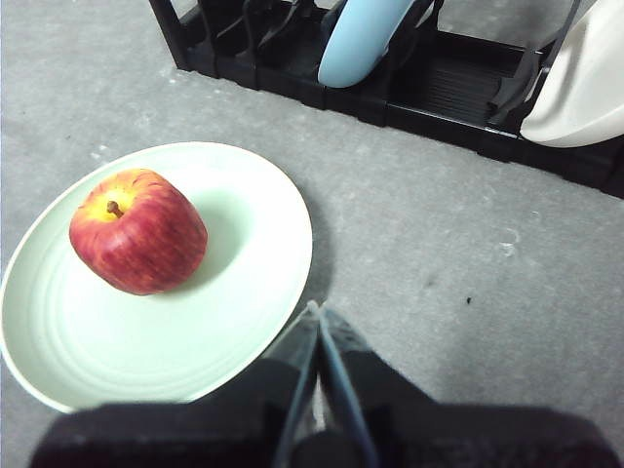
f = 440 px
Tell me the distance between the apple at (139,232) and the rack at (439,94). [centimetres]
26.0
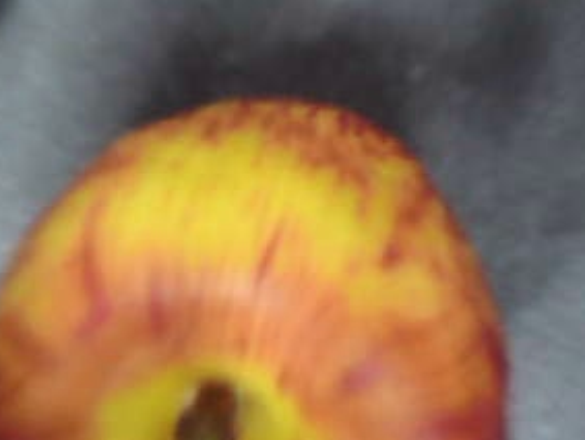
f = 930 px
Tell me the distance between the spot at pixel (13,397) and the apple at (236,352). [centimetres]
2.6
